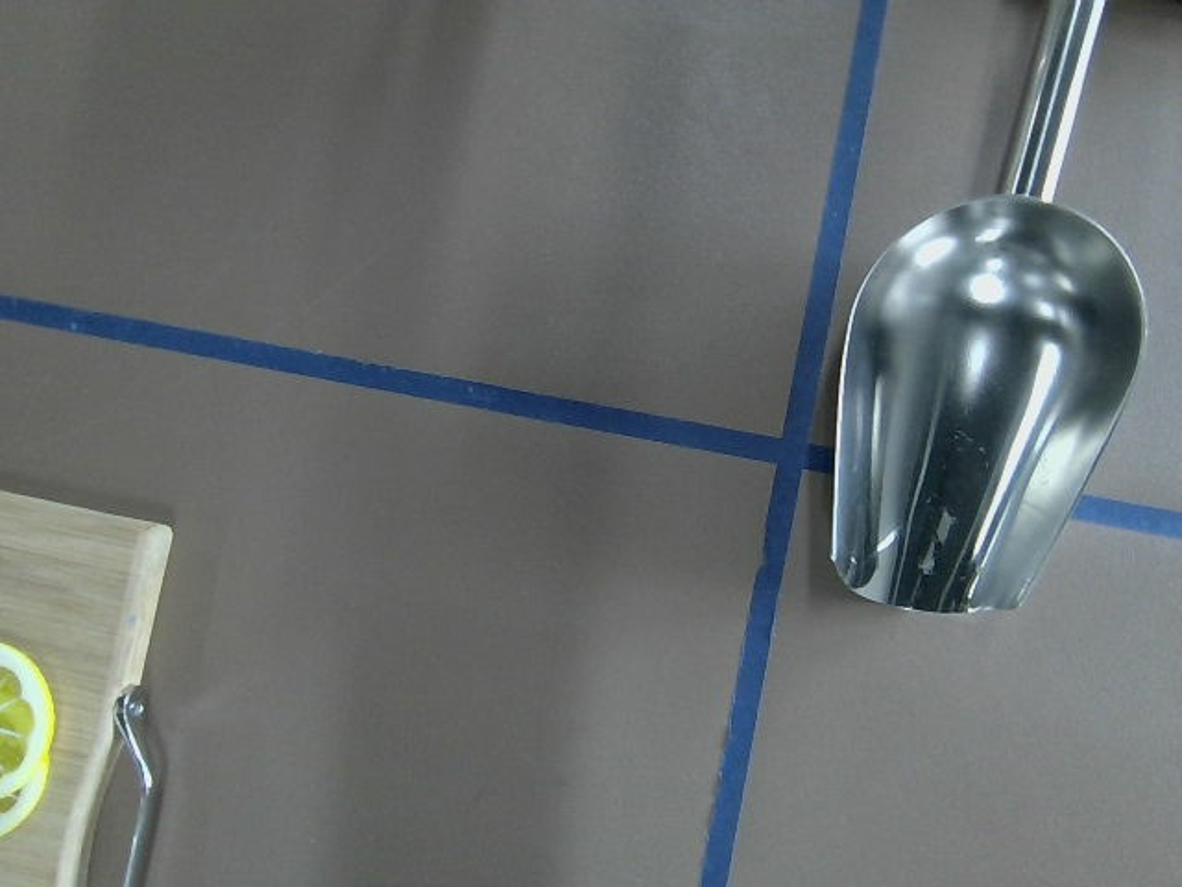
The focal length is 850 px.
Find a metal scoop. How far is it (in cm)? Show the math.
Location: (977, 409)
Edge pixels: (876, 263), (1142, 352)
Size in the image = sqrt((1142 - 876)**2 + (352 - 263)**2) = 280 px
Actual size ~ 9.2 cm
Distance = focal length * actual size / size in the image = 850 * 9.2 / 280 = 27.9 cm
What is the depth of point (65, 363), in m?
0.34
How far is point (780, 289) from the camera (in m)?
0.33
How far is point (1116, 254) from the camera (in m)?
0.28
